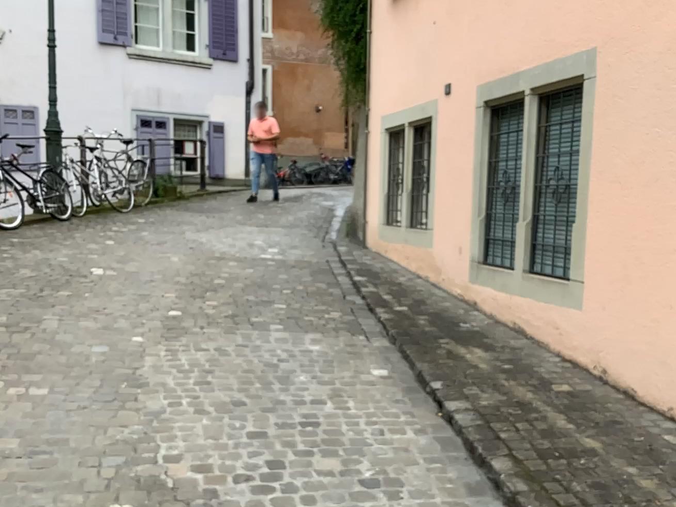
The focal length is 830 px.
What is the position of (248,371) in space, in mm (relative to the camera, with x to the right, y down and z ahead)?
(-480, 629, 4439)

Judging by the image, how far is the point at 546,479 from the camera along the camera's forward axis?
10.1 feet

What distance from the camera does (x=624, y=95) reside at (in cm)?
409

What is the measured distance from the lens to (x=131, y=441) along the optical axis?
339 centimetres

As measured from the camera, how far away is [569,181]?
15.5 feet

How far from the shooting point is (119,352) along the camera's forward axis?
15.2ft

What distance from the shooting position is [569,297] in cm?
464

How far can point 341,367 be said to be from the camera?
4.62 meters

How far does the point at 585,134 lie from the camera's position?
445cm

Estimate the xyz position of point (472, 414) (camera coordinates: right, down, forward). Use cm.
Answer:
(63, 74, 382)

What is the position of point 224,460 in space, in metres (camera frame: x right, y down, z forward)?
(-0.45, 0.82, 3.26)

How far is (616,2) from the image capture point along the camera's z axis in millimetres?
4172

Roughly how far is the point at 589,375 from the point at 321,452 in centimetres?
174
